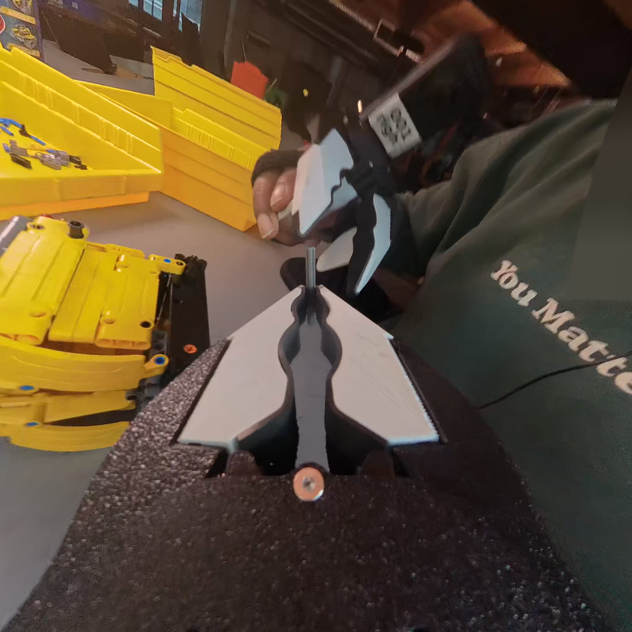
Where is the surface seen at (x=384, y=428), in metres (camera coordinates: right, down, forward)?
(0.017, 0.028, 0.067)

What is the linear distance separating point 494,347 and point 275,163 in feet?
0.695

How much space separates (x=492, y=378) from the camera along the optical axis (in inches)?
7.73

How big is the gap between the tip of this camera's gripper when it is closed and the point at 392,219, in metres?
0.101

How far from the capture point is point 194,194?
0.434 m

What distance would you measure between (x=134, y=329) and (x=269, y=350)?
96 millimetres

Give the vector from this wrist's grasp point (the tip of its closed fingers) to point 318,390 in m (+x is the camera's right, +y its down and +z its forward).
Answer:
(0.003, 0.088, 0.111)

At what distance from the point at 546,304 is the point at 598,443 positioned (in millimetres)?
93

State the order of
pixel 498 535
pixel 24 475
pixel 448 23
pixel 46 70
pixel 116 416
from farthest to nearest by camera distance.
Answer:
pixel 448 23 > pixel 46 70 > pixel 116 416 > pixel 24 475 > pixel 498 535

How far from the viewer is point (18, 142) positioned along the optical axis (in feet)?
1.233

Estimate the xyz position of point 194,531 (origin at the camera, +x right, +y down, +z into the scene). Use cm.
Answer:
(-2.1, 3.7, 4.6)

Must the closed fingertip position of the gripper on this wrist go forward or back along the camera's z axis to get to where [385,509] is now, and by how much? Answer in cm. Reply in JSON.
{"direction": "back", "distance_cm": 10.4}

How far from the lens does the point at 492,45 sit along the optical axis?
4.027 m

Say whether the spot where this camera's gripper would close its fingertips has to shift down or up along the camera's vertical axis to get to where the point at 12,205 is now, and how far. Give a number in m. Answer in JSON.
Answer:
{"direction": "up", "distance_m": 0.092}

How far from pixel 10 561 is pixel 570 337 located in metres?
0.327

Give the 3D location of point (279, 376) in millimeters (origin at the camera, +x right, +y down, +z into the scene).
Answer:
(-11, 19, 81)

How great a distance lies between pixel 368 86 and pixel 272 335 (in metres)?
5.805

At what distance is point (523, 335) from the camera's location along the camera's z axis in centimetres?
19.4

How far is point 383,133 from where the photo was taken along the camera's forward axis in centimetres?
22.2

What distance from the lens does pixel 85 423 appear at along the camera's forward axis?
17.0cm

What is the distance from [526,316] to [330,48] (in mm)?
5646

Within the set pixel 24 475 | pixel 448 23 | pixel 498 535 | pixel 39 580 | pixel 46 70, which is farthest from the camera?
pixel 448 23

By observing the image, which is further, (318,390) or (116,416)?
(318,390)

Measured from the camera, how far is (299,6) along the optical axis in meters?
3.795

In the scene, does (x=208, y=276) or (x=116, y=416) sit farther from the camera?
(x=208, y=276)

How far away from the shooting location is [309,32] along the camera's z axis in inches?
155.31

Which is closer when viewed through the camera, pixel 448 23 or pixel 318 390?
pixel 318 390
